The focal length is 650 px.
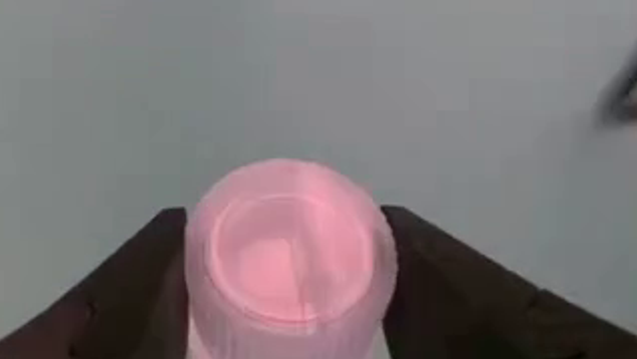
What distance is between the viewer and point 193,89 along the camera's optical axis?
28.5 cm

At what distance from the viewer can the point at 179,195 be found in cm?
25.8

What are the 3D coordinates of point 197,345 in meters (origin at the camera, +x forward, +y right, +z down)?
(0.108, -0.020, 0.028)

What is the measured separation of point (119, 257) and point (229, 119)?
0.20 meters

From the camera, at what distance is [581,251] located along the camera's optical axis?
0.26 meters

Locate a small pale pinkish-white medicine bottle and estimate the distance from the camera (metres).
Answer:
(287, 283), 0.095 metres

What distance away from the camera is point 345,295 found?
0.10 meters

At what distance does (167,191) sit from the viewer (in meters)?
0.26

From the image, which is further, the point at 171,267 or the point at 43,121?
the point at 43,121

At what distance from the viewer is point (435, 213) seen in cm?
26.2

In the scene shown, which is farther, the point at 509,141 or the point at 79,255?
the point at 509,141

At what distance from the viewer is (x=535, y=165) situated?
0.903ft

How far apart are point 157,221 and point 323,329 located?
1.16 inches

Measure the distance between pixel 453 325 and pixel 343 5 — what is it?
254 millimetres

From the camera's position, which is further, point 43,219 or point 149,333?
point 43,219

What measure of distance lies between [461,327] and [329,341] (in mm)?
24

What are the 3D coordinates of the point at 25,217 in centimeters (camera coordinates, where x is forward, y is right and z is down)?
(24.9, -11.9, 1.6)

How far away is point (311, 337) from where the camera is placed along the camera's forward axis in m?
0.09
